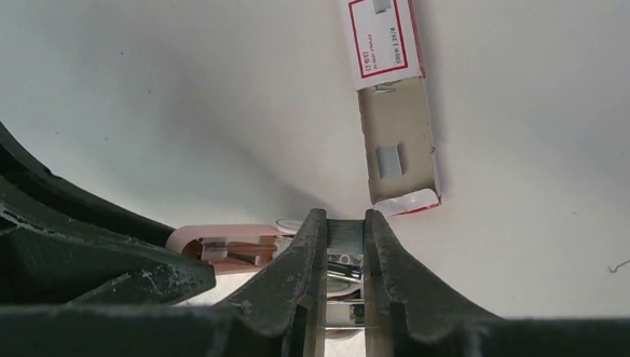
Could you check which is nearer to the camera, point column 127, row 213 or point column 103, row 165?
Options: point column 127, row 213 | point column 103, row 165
point column 127, row 213
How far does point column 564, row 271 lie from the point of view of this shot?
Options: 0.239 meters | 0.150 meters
0.239 meters
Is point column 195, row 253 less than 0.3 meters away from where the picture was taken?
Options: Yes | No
Yes
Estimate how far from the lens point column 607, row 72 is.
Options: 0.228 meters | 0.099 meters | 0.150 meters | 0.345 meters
0.228 meters
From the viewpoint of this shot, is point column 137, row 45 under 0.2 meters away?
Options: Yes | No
No
